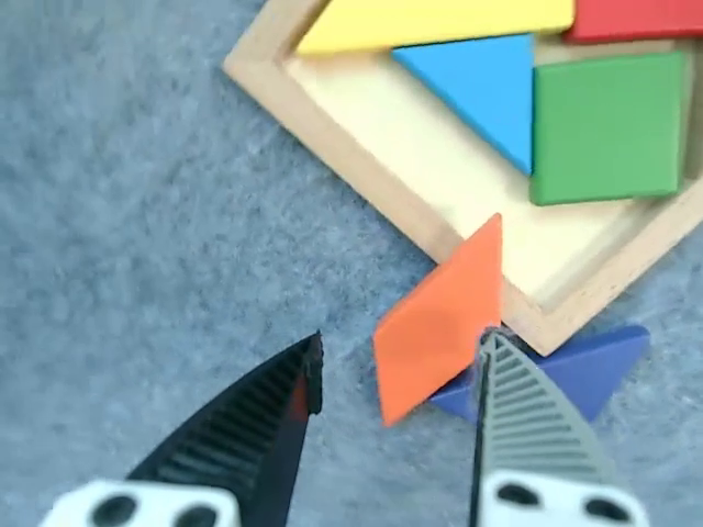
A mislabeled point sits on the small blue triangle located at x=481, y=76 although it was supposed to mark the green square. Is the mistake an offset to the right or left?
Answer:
left
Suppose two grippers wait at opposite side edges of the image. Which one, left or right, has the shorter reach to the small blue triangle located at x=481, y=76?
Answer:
right
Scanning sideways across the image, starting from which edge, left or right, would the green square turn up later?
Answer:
left
